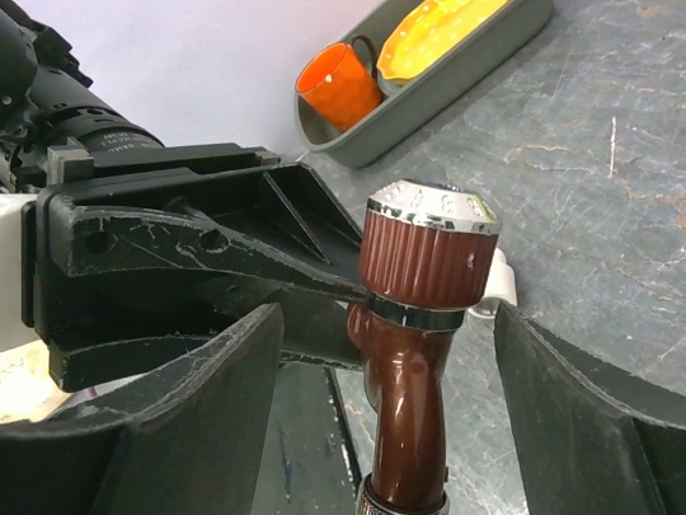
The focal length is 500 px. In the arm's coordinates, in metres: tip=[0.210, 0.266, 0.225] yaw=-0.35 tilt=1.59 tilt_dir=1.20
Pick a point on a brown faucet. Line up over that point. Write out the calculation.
Brown faucet: pixel (430, 233)
Spot straight below the gripper: (388, 315)
Gap right in the image ≈ 0.029 m
Gap up in the image ≈ 0.000 m
Image right, in the arm's axes = (cos(yaw), sin(yaw)) = (cos(-0.35), sin(-0.35)) = (0.939, -0.343)
Image up, in the arm's axes = (-sin(yaw), cos(yaw)) = (0.343, 0.939)
Move = gap right · image right + gap up · image up = 0.029 · (0.939, -0.343) + 0.000 · (0.343, 0.939) = (0.027, -0.010) m
Target = tip + move = (0.210, 0.266) + (0.027, -0.010) = (0.237, 0.256) m
Length of the move = √(0.027² + (-0.010)²) = 0.029 m
Lined up before the move (within 0.02 m)? 0.029 ≥ 0.02, so no
